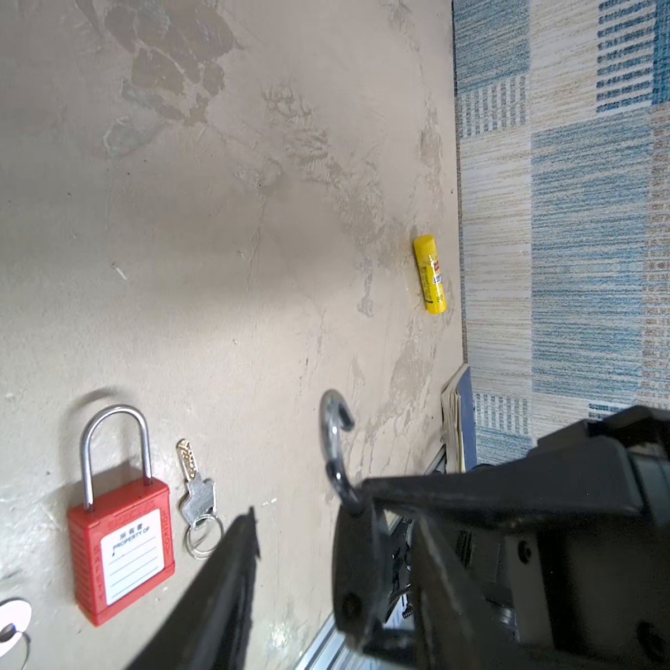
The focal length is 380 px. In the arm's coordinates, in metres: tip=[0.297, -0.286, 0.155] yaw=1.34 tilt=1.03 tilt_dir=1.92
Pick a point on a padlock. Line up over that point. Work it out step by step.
Padlock: at (119, 529)
Where the gripper would land: (86, 447)
Error right in the image ~ 0.008 m
Error up in the image ~ -0.033 m
Image right, in the arm's axes = (cos(yaw), sin(yaw)) = (cos(1.34), sin(1.34)) = (0.229, 0.973)
Image up, in the arm's axes = (-sin(yaw), cos(yaw)) = (-0.973, 0.229)
Move = error right * image right + error up * image up = 0.008 * (0.229, 0.973) + (-0.033) * (-0.973, 0.229) = (0.034, 0.000) m
Goal = tip + move = (0.297, -0.286) + (0.034, 0.000) = (0.331, -0.286) m
Distance to move = sqrt(0.034**2 + 0.000**2) = 0.034 m
Lined up before moving (within 0.02 m)? 0.034 >= 0.02, so no
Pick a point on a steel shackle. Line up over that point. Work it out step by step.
Steel shackle: at (111, 410)
Where the gripper would land: (86, 447)
Error right in the image ~ 0.008 m
Error up in the image ~ 0.015 m
Image right, in the arm's axes = (cos(yaw), sin(yaw)) = (cos(1.34), sin(1.34)) = (0.229, 0.973)
Image up, in the arm's axes = (-sin(yaw), cos(yaw)) = (-0.973, 0.229)
Move = error right * image right + error up * image up = 0.008 * (0.229, 0.973) + 0.015 * (-0.973, 0.229) = (-0.013, 0.011) m
Goal = tip + move = (0.297, -0.286) + (-0.013, 0.011) = (0.284, -0.275) m
Distance to move = sqrt((-0.013)**2 + 0.011**2) = 0.017 m
Lined up before moving (within 0.02 m)? 0.017 < 0.02, so yes
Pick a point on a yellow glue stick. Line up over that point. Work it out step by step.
Yellow glue stick: at (424, 245)
Where the gripper would land: (86, 447)
Error right in the image ~ 0.360 m
Error up in the image ~ 0.149 m
Image right, in the arm's axes = (cos(yaw), sin(yaw)) = (cos(1.34), sin(1.34)) = (0.229, 0.973)
Image up, in the arm's axes = (-sin(yaw), cos(yaw)) = (-0.973, 0.229)
Move = error right * image right + error up * image up = 0.360 * (0.229, 0.973) + 0.149 * (-0.973, 0.229) = (-0.063, 0.384) m
Goal = tip + move = (0.297, -0.286) + (-0.063, 0.384) = (0.234, 0.098) m
Distance to move = sqrt((-0.063)**2 + 0.384**2) = 0.389 m
Lined up before moving (within 0.02 m)? 0.389 >= 0.02, so no
